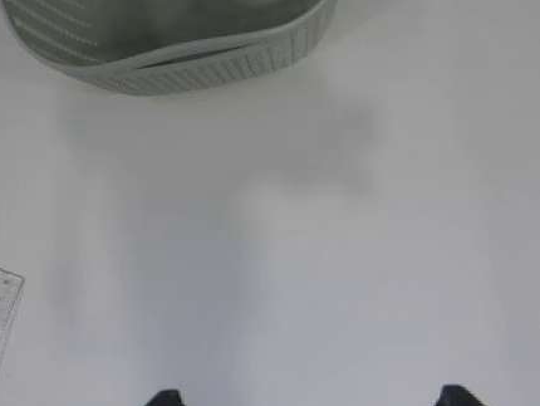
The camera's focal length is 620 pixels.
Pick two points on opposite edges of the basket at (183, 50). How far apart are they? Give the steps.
Real span: about 13.0 cm
Edge pixels: (23, 47), (314, 47)
Span in the image = 314 - 23 = 291 px
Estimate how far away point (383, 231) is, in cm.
34.2
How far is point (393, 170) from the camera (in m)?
0.341
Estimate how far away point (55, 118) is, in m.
0.351
